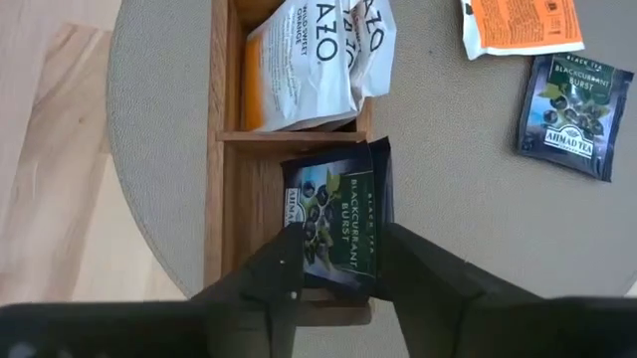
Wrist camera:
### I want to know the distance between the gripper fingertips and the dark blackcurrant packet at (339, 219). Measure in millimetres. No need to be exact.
35 mm

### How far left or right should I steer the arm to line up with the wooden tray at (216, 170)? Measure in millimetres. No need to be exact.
left by 57 mm

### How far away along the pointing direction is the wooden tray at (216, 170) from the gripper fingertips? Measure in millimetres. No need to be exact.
46 mm

